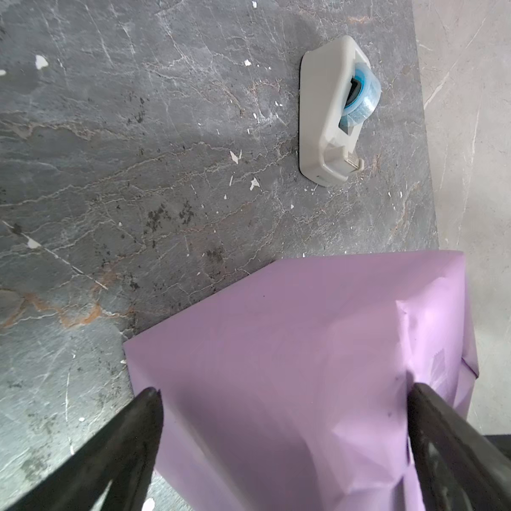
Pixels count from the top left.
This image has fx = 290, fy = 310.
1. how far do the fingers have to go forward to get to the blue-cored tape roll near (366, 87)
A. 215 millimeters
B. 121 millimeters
A
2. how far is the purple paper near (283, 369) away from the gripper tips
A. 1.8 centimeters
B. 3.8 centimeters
A
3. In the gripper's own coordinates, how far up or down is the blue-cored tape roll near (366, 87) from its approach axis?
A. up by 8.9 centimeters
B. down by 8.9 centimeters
A
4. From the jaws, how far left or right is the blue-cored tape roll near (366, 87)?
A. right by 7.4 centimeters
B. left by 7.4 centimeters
A
